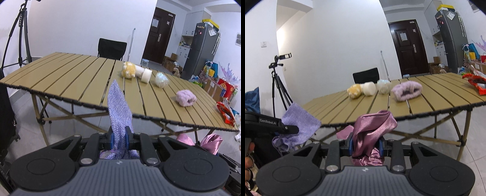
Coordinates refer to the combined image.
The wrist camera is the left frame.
Could you tell me whether the yellow fluffy ball seen at [128, 70] would fit into a gap 9 cm wide?
yes
Give the 3D distance separating the fridge seen at [199, 48] and the dark door seen at [156, 34]. Tell me briefly.
About 189.9 cm.
What's the depth to the purple knit cloth seen at [118, 105]? Tell me briefly.
Depth: 14.8 cm.
